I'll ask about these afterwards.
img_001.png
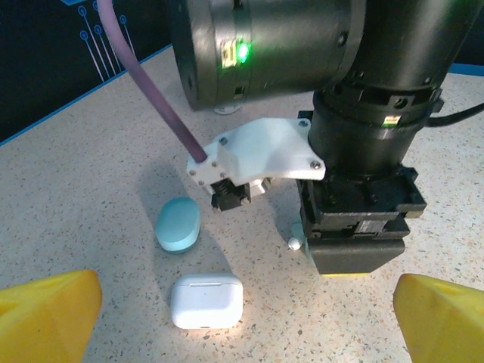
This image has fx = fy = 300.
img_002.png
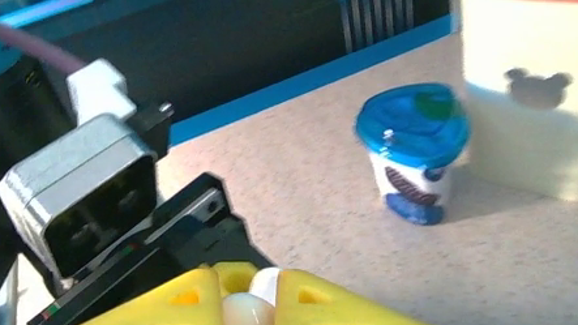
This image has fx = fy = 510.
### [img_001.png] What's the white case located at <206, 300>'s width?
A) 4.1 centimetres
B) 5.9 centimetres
A

